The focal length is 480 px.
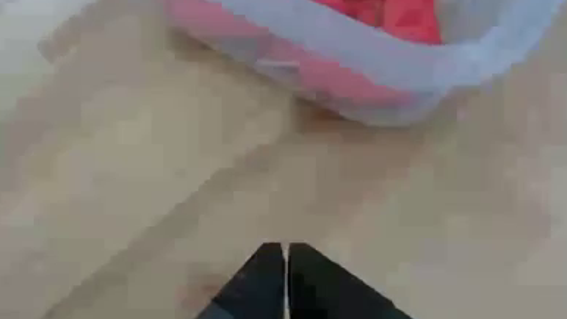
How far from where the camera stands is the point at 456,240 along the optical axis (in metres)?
0.168

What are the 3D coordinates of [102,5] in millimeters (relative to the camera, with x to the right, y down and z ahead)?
(-83, -71, 211)

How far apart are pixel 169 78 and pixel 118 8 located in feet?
0.154

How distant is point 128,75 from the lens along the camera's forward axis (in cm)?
19.6

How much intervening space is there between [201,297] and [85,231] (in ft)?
0.167

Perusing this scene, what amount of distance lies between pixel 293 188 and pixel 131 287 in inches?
2.66

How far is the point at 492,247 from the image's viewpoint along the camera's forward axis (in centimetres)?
16.7

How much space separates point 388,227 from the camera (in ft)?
0.556

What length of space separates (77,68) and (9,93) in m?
0.031

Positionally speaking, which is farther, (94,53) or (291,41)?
(94,53)

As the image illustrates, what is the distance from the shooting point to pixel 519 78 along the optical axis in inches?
7.54

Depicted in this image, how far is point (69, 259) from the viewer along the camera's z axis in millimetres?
164

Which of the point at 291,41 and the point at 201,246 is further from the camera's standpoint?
the point at 201,246

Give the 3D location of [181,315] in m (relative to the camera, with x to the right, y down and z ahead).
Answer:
(-0.035, 0.053, 0.157)

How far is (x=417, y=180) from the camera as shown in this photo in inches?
6.95

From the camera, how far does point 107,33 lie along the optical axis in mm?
204

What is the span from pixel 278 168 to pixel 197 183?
31 millimetres

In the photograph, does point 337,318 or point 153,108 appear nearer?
point 337,318

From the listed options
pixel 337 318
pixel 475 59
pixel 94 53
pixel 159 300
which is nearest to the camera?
pixel 337 318

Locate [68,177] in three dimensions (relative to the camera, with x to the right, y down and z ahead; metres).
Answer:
(-0.084, 0.007, 0.178)

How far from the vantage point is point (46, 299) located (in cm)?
15.9

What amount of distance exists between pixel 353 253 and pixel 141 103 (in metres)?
0.101

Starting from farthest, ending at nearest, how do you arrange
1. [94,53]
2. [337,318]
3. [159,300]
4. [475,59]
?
[94,53] → [159,300] → [475,59] → [337,318]
